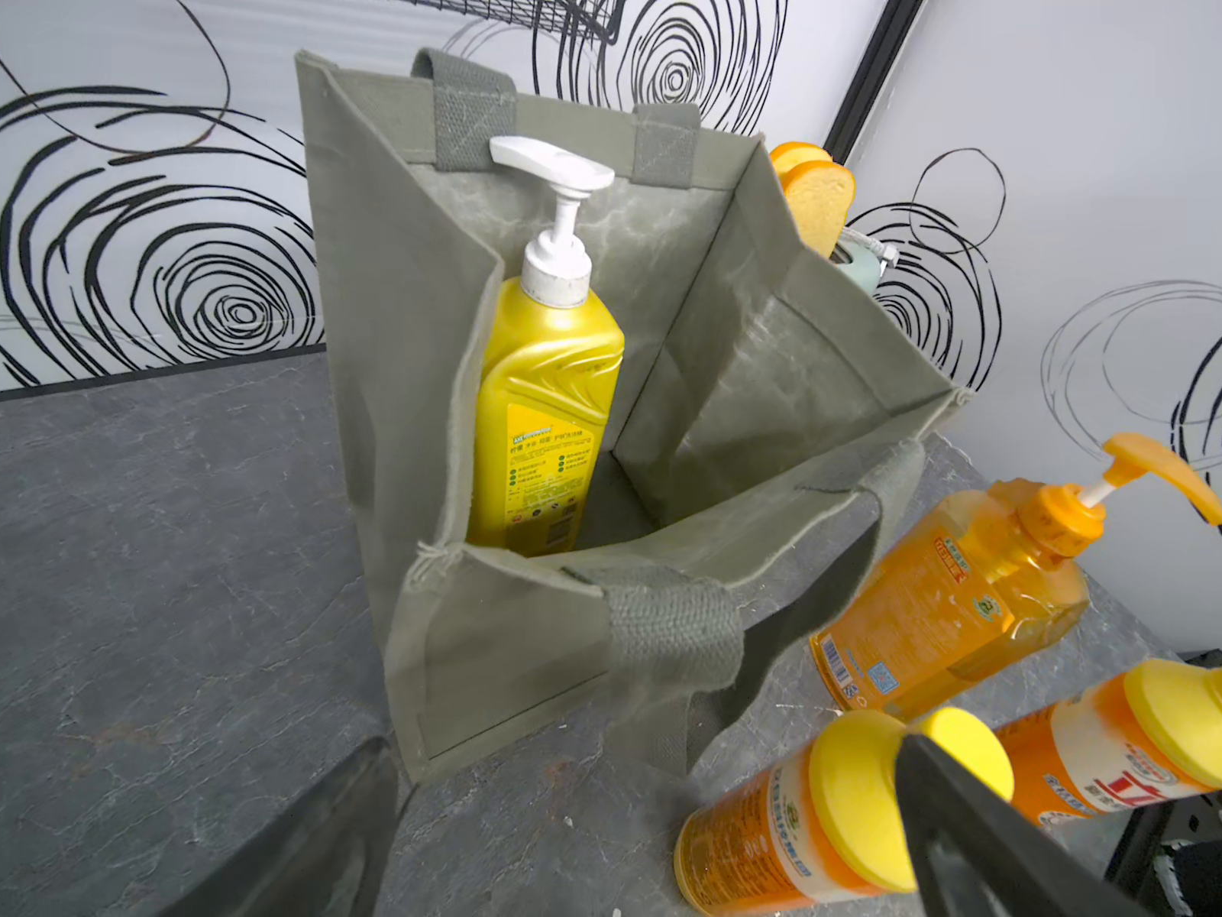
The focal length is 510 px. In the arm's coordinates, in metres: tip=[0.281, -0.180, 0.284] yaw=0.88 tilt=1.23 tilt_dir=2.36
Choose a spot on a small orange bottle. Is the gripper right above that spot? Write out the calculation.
Small orange bottle: pixel (796, 818)
Where the gripper would land: (516, 903)
Gap right in the picture: about 0.091 m
Gap up in the picture: about 0.014 m
Picture right, in the arm's axes = (cos(yaw), sin(yaw)) = (cos(0.88), sin(0.88)) = (0.637, 0.771)
Picture up, in the arm's axes = (-sin(yaw), cos(yaw)) = (-0.771, 0.637)
Move = gap right * picture right + gap up * picture up = 0.091 * (0.637, 0.771) + 0.014 * (-0.771, 0.637) = (0.047, 0.079) m
New position = tip + move = (0.281, -0.180) + (0.047, 0.079) = (0.328, -0.101) m
Length of the move = sqrt(0.047^2 + 0.079^2) = 0.092 m
Lined up (within 0.02 m)? 0.092 >= 0.02, so no
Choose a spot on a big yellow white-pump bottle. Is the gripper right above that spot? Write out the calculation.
Big yellow white-pump bottle: pixel (543, 428)
Where the gripper would land: (516, 903)
Gap right in the picture: about -0.031 m (measured parallel to the ground, though from here the point appears right of the landing spot)
Gap up in the picture: about 0.198 m
Picture right, in the arm's axes = (cos(yaw), sin(yaw)) = (cos(0.88), sin(0.88)) = (0.637, 0.771)
Picture up, in the arm's axes = (-sin(yaw), cos(yaw)) = (-0.771, 0.637)
Move = gap right * picture right + gap up * picture up = -0.031 * (0.637, 0.771) + 0.198 * (-0.771, 0.637) = (-0.172, 0.102) m
New position = tip + move = (0.281, -0.180) + (-0.172, 0.102) = (0.109, -0.078) m
Length of the move = sqrt((-0.172)^2 + 0.102^2) = 0.200 m
Lined up (within 0.02 m)? 0.200 >= 0.02, so no
